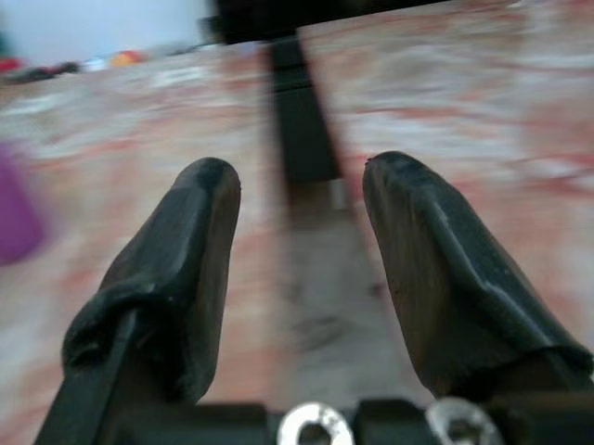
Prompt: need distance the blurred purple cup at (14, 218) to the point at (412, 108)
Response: 0.33 meters

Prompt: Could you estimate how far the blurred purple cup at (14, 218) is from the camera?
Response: 0.25 meters

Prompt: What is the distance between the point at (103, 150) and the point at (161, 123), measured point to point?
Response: 0.09 meters

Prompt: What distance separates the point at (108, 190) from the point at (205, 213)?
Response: 0.30 meters

